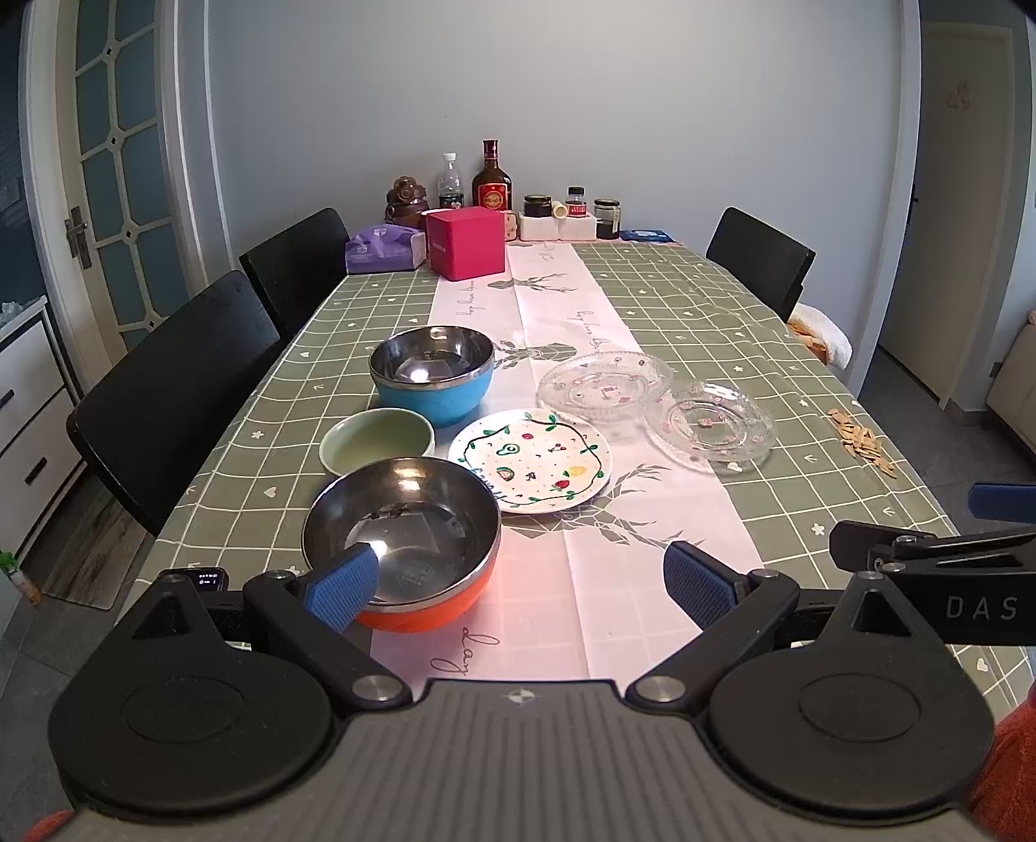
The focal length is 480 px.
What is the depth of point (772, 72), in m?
0.897
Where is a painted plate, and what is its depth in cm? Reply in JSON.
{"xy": [541, 463], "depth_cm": 43.2}
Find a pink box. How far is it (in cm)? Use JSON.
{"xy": [465, 238], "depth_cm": 81.6}
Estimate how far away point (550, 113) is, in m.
0.991
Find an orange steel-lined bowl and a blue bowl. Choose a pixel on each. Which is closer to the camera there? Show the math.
Orange steel-lined bowl: at (429, 519), depth ≈ 32.4 cm
Blue bowl: at (454, 381), depth ≈ 43.0 cm
Comparison: 32.4 < 43.0
Closer: orange steel-lined bowl
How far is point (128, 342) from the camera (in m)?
1.403
